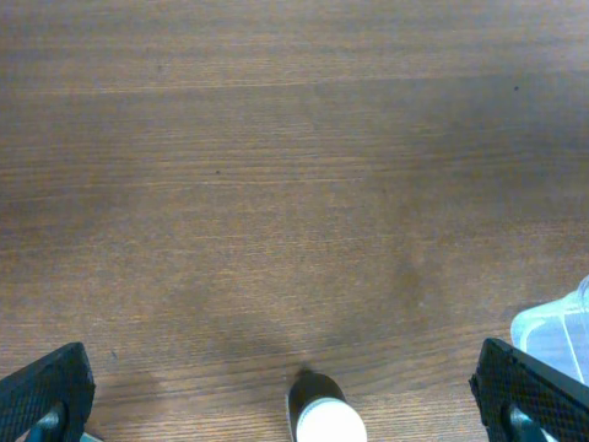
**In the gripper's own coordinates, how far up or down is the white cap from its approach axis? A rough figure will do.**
down 9 centimeters

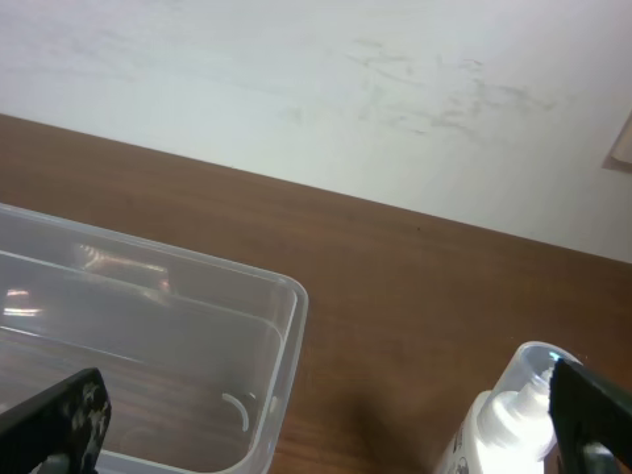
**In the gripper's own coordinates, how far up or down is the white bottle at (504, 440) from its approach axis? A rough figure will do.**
down 8 centimeters

